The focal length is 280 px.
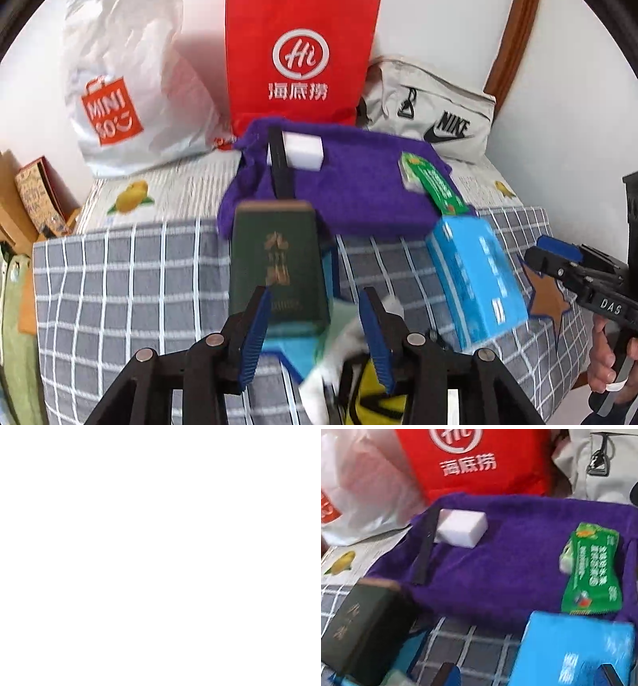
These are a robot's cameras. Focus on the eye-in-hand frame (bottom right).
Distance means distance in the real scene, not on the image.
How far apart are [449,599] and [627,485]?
0.878ft

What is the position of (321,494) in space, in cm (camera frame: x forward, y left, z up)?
(43.0, 28.4, 12.1)

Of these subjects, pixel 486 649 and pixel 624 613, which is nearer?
pixel 624 613

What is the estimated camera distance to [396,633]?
0.301 meters

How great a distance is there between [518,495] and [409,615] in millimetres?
236

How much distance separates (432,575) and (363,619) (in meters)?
0.125

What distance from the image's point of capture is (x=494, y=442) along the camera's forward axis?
0.385 meters

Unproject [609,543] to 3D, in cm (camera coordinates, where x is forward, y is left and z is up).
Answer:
(28.6, -14.3, 1.9)

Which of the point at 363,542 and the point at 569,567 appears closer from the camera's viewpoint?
the point at 569,567

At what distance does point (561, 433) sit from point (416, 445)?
24.1 cm

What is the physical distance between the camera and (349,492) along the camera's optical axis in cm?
43.0

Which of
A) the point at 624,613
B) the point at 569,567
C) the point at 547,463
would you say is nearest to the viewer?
the point at 624,613

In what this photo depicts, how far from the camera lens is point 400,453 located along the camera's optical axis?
0.538 m

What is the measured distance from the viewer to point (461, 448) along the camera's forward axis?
410mm

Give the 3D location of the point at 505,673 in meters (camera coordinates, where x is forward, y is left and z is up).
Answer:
(0.248, -0.022, -0.110)

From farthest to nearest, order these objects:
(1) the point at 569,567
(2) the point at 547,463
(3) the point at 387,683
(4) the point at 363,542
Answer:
(4) the point at 363,542 > (2) the point at 547,463 > (1) the point at 569,567 > (3) the point at 387,683

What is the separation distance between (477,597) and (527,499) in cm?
17.3

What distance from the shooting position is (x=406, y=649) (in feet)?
1.000

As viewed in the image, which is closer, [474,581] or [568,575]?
[568,575]

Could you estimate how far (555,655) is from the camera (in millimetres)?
186

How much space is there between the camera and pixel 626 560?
0.893ft

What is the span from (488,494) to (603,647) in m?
0.331

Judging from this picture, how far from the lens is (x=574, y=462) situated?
15.07 inches
